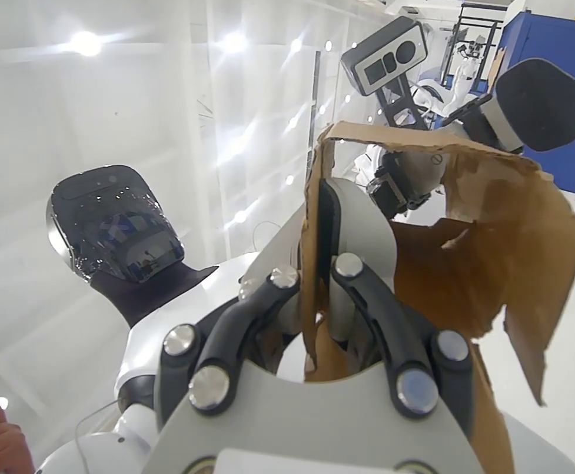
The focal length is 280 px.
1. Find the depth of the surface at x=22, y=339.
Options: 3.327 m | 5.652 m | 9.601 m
3.327 m
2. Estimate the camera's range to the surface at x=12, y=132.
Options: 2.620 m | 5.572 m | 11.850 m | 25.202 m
2.620 m
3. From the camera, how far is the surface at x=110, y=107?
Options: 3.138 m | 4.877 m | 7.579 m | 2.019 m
3.138 m
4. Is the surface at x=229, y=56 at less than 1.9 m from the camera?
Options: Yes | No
No
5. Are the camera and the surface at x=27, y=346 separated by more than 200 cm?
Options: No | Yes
Yes
